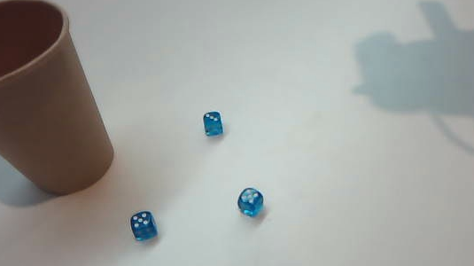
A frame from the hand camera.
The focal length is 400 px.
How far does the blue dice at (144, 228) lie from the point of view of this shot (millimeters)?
Depth: 223mm.
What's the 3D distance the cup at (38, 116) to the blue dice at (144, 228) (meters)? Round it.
About 0.08m, straight-line.
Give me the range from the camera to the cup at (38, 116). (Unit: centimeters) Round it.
Depth: 20cm.
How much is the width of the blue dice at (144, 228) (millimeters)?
Close to 13mm.
